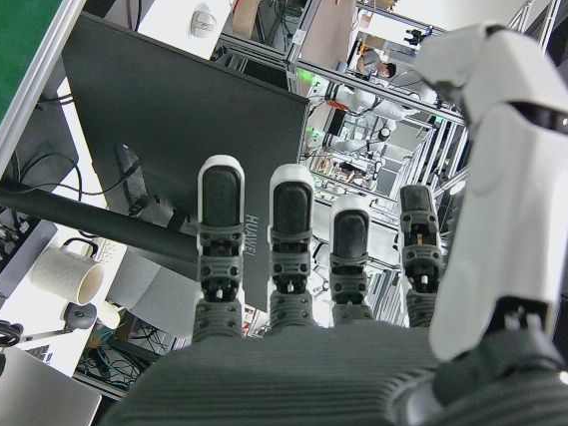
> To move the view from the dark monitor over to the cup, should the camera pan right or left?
Left
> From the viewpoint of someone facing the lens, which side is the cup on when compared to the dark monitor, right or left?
Right
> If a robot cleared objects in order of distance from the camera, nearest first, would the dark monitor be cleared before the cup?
Yes
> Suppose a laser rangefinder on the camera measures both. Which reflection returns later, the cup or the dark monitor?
The cup
